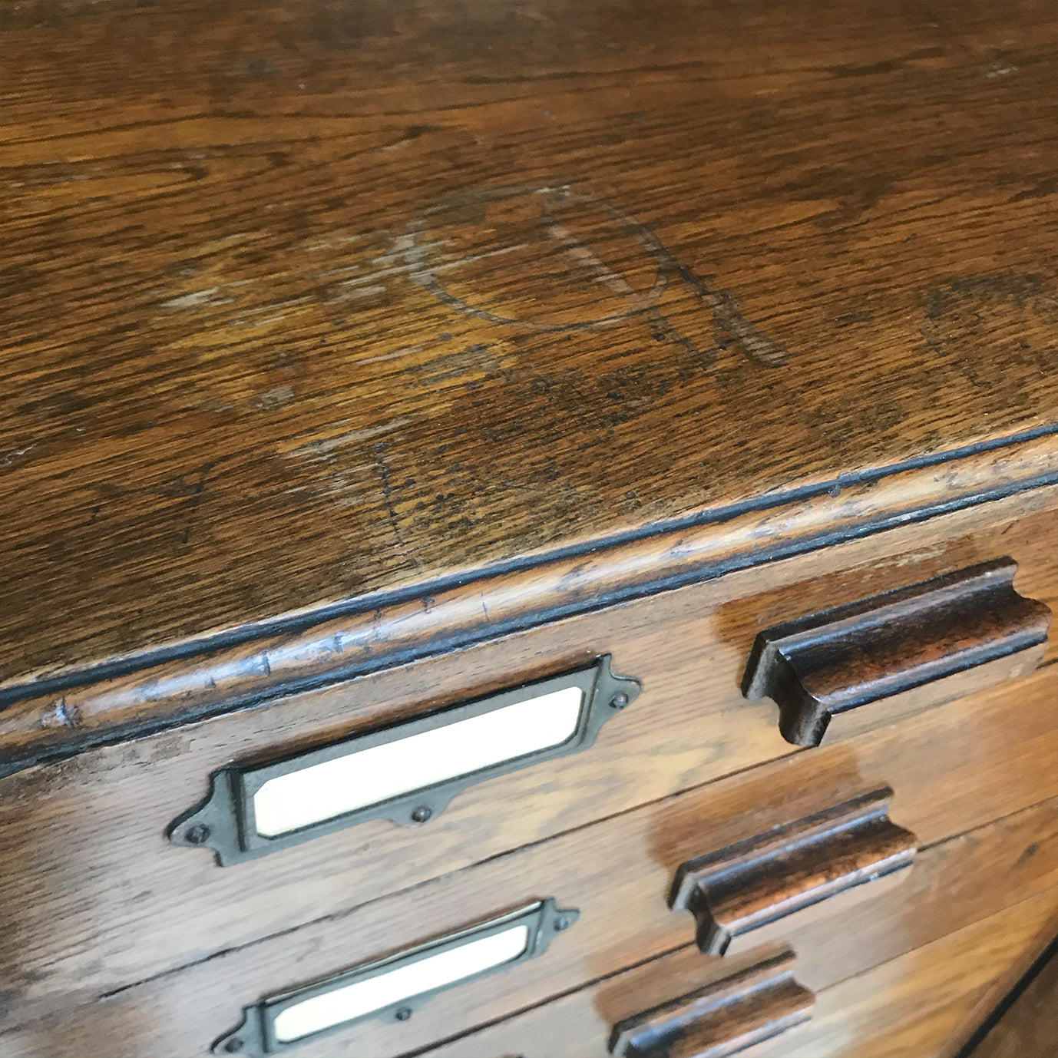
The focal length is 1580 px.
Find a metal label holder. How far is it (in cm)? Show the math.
Location: (411, 806)
Edges: (170, 838), (637, 689)
Size in the image = sqrt((637 - 170)**2 + (838 - 689)**2) = 490 px
Actual size ~ 8.6 cm
Distance from the camera = focal length * actual size / size in the image = 1580 * 8.6 / 490 = 27.7 cm
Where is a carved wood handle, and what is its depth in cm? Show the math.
Location: (897, 646)
Edges: (743, 691), (1046, 606)
Size in the image = sqrt((1046 - 743)**2 + (691 - 606)**2) = 315 px
Actual size ~ 6.1 cm
Distance from the camera = focal length * actual size / size in the image = 1580 * 6.1 / 315 = 30.6 cm
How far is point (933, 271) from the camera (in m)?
0.32
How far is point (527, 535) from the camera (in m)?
0.26
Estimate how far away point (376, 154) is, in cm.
33.5
